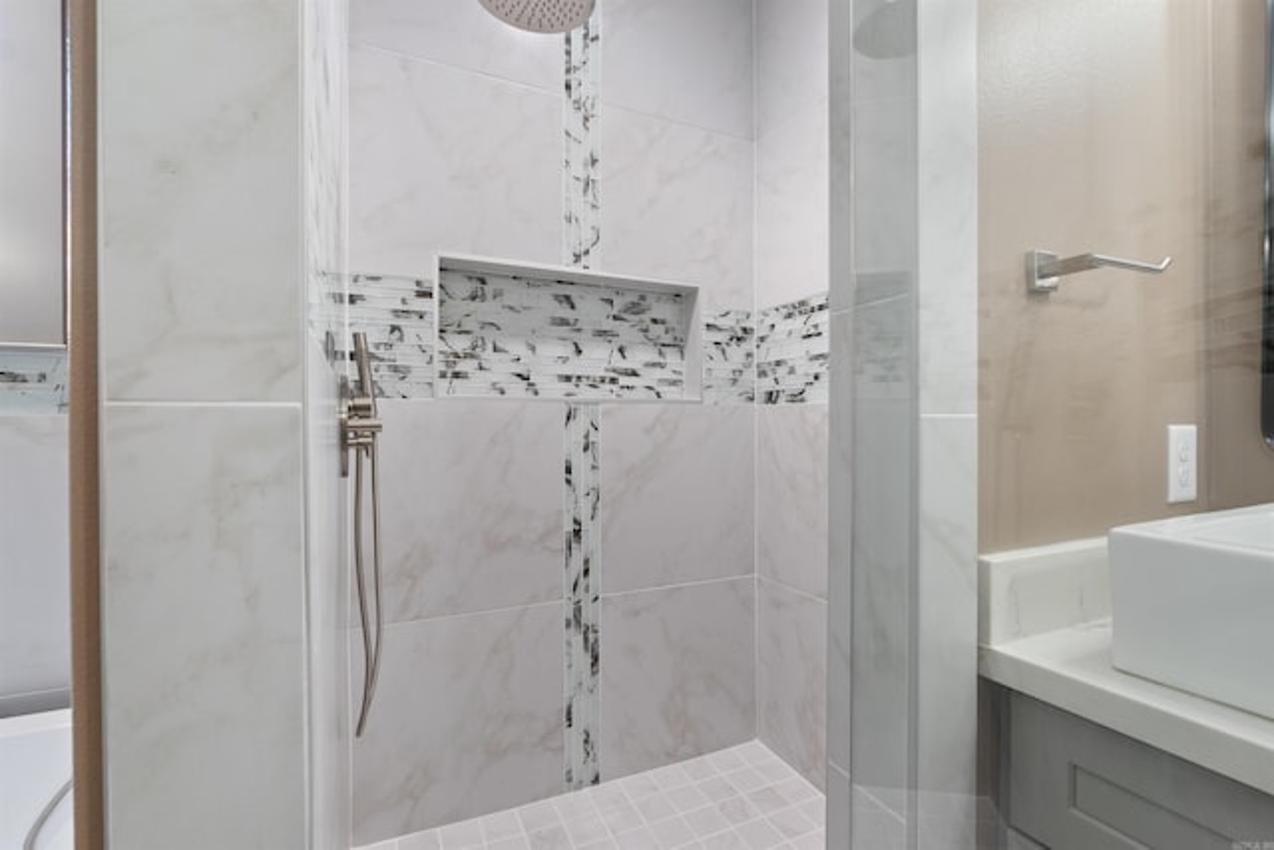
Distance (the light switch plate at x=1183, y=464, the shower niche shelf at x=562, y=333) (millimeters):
1397
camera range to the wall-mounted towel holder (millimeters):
1034
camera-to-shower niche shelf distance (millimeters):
1939
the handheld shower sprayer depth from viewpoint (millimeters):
1249
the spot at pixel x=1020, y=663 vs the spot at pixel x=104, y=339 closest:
spot at pixel x=104, y=339
